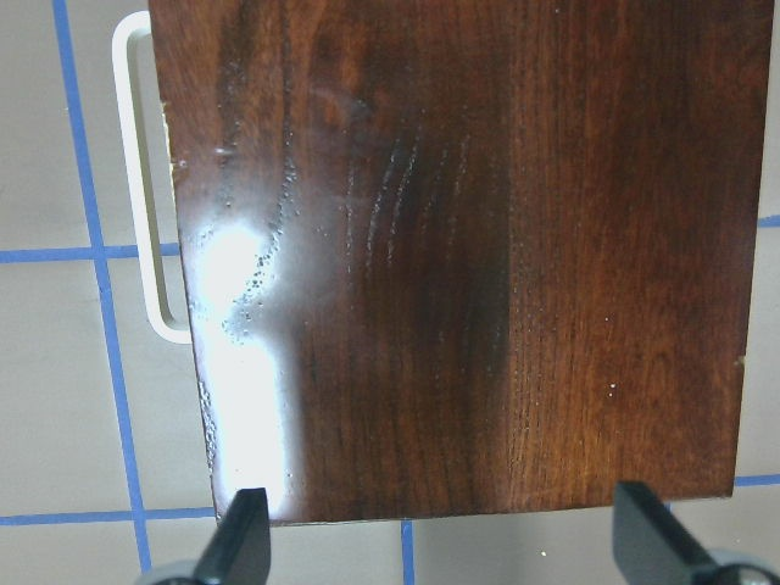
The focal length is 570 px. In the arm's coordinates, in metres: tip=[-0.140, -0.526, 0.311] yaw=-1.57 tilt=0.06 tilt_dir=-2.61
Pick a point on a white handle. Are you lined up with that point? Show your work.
White handle: at (134, 27)
Spot straight below the gripper: (413, 377)
Offset right in the picture ≈ -0.140 m
Offset up in the picture ≈ 0.177 m
Picture right, in the arm's axes = (cos(yaw), sin(yaw)) = (cos(-1.57), sin(-1.57)) = (0.001, -1.000)
Picture up, in the arm's axes = (-sin(yaw), cos(yaw)) = (1.000, 0.001)
Move = offset right × picture right + offset up × picture up = -0.140 × (0.001, -1.000) + 0.177 × (1.000, 0.001) = (0.177, 0.140) m
New position = tip + move = (-0.140, -0.526) + (0.177, 0.140) = (0.037, -0.386) m
Length of the move = √(0.177² + 0.140²) = 0.226 m
Lined up (within 0.02 m)? 0.226 ≥ 0.02, so no
